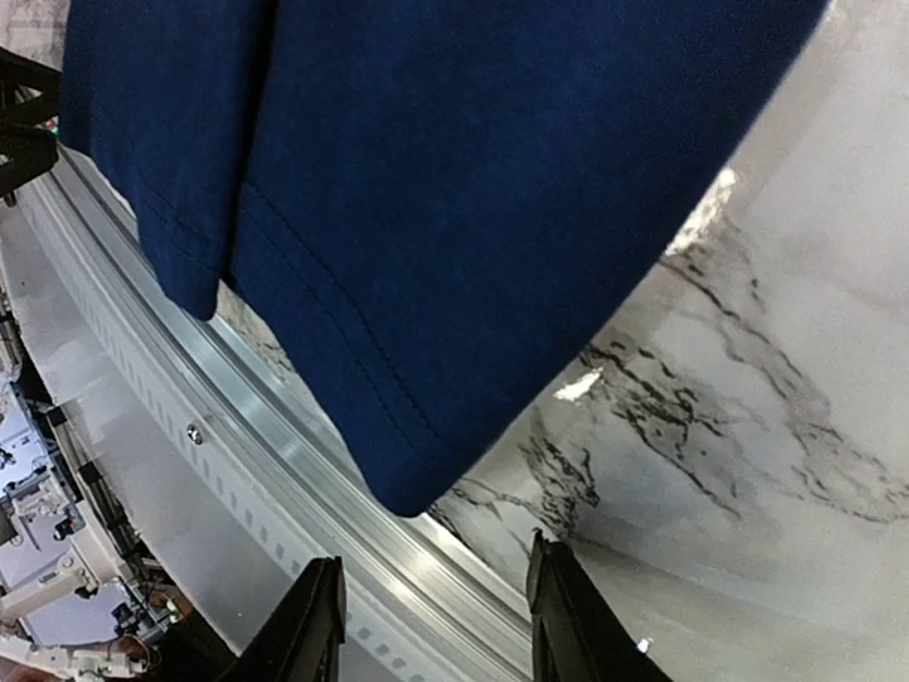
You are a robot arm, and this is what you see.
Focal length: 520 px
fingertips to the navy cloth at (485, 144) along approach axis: 1.4 cm
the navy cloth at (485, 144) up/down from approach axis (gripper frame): up 7.9 cm
